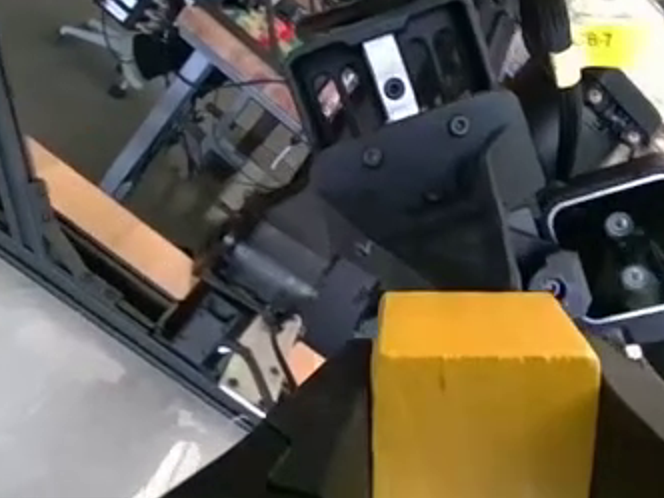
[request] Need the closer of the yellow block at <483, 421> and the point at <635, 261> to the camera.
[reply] The yellow block at <483, 421>.
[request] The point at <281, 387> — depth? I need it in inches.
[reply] Approx. 21.1 in.
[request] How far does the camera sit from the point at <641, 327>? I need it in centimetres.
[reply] Approx. 19.3 cm.
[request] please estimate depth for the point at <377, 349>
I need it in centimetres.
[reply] Approx. 8.8 cm.
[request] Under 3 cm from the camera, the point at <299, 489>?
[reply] No.
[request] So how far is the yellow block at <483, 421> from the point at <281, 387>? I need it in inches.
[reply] Approx. 18.3 in.
